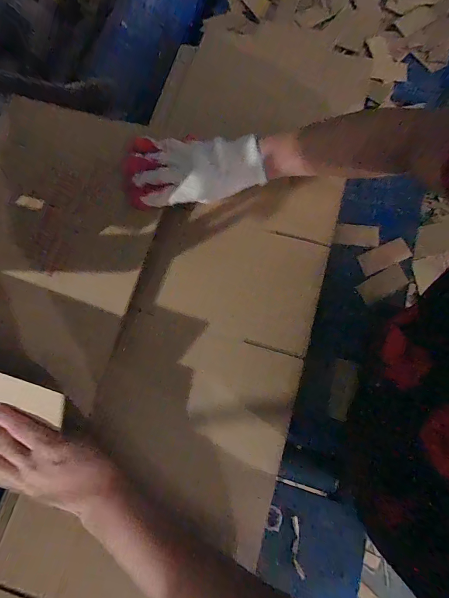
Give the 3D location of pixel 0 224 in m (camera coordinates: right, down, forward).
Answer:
(-0.299, -0.100, 0.421)

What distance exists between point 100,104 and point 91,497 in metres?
0.732

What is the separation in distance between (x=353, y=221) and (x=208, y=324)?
0.283 meters

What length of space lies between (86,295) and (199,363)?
0.538 feet

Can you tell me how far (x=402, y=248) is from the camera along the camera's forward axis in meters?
0.487

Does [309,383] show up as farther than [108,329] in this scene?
Yes

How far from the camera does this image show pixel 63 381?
353mm

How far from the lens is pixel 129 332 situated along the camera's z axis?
0.387m

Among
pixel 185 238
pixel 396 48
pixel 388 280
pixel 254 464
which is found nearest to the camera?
pixel 254 464

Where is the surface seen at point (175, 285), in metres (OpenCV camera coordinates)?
(-0.064, -0.017, 0.410)

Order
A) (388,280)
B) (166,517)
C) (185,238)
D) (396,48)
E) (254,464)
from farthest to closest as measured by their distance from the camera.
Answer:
(396,48)
(388,280)
(185,238)
(254,464)
(166,517)

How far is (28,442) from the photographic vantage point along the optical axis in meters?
0.296

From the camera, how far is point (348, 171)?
0.391 m

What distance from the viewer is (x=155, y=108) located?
712 mm

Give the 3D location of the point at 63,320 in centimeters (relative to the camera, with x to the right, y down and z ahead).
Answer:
(-19.6, 2.6, 38.4)

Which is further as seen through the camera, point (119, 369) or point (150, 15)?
point (150, 15)

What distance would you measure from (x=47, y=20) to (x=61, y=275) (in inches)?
21.37

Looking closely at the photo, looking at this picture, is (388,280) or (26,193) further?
(388,280)

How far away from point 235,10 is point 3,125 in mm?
479

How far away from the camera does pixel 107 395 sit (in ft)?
1.171

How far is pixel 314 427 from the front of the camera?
0.437 m

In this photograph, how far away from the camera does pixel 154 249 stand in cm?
40.6

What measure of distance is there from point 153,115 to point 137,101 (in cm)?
4.2
